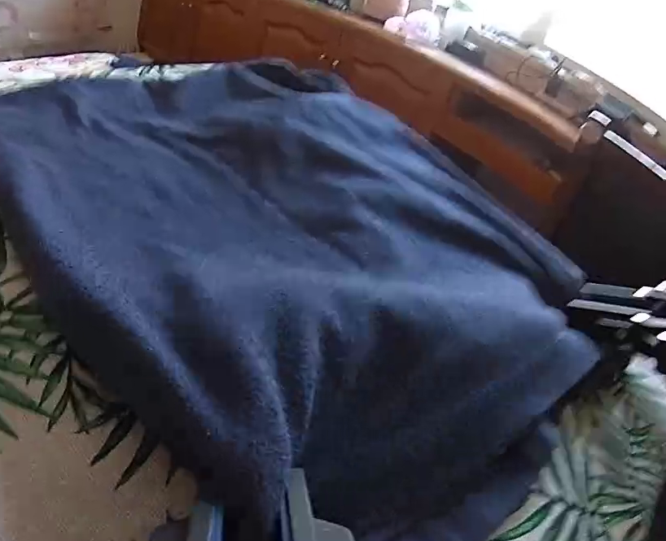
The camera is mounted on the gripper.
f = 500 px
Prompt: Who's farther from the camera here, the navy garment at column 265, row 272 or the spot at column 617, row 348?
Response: The spot at column 617, row 348.

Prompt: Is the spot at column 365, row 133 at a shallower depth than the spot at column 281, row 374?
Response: Nope.

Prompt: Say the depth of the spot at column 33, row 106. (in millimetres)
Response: 244 mm.

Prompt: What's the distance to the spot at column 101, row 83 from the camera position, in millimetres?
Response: 282 mm.

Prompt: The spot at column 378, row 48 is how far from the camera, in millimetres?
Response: 1342 mm.

